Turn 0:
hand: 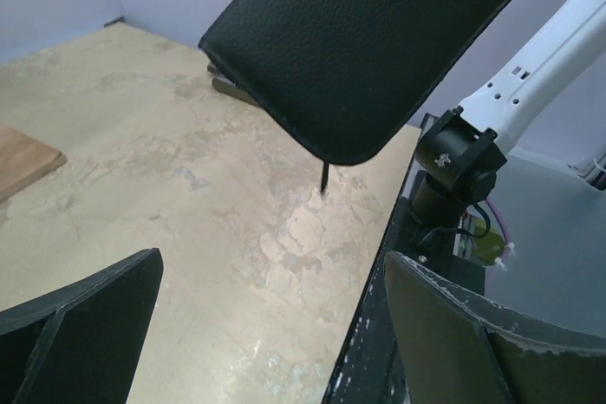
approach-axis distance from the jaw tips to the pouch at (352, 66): 5.7 centimeters
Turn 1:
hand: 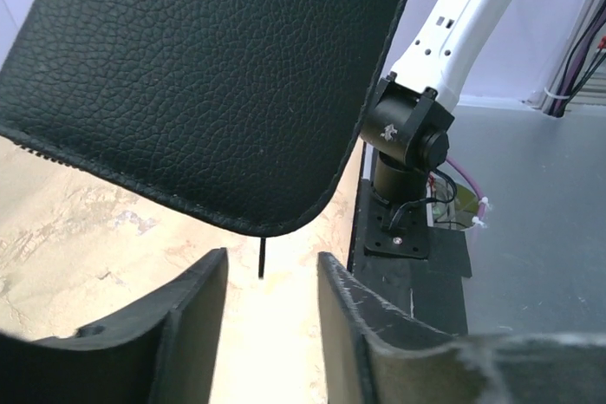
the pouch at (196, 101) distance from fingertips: 7.8 centimeters
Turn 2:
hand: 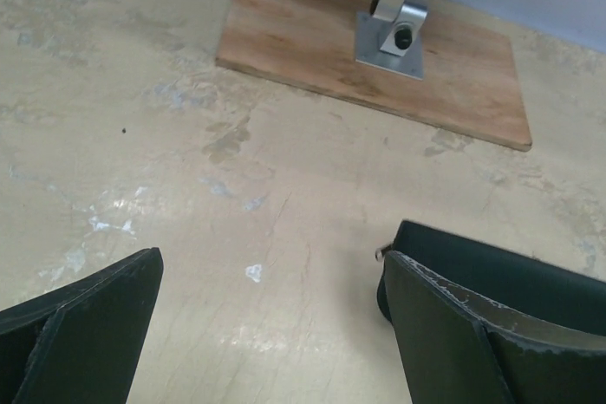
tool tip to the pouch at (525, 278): 21.4 centimeters
